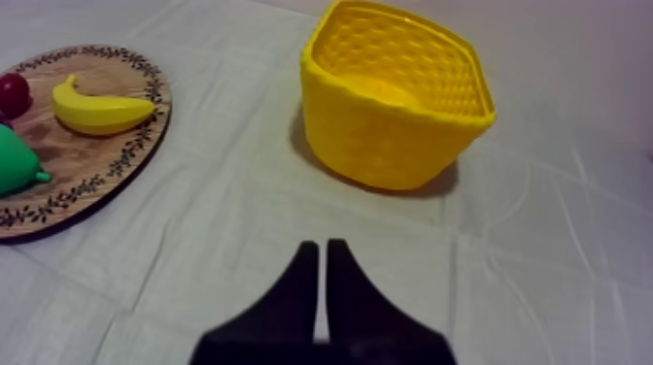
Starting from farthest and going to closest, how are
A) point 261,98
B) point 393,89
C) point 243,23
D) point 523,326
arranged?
point 243,23
point 393,89
point 261,98
point 523,326

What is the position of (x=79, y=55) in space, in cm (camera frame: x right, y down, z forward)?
(-33.7, -16.8, 38.8)

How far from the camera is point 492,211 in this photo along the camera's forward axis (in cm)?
38.1

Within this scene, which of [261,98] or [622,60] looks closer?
[261,98]

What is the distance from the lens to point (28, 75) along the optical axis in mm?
349

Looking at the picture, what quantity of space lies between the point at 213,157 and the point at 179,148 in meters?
0.036

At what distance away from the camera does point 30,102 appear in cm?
32.9

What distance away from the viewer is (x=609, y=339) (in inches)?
11.83

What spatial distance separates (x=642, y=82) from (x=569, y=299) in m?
0.522

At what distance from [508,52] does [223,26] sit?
1.549ft

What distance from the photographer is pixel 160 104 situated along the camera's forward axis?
0.356 metres

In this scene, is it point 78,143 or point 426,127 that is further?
point 78,143

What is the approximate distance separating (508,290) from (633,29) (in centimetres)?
55.6

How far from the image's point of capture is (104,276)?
23.9cm

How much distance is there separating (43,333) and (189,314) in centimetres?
11.8

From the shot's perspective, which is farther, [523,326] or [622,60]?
[622,60]

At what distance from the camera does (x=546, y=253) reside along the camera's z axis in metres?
0.360

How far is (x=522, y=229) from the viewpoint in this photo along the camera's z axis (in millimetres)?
374

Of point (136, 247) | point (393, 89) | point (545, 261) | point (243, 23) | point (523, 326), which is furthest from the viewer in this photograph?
point (243, 23)

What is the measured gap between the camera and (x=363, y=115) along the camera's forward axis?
28.9 cm

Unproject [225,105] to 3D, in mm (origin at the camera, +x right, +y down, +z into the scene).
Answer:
(-121, -86, 393)

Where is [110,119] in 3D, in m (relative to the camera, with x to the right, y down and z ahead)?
(-0.213, -0.060, 0.306)

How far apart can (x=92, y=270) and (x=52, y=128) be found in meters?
0.184
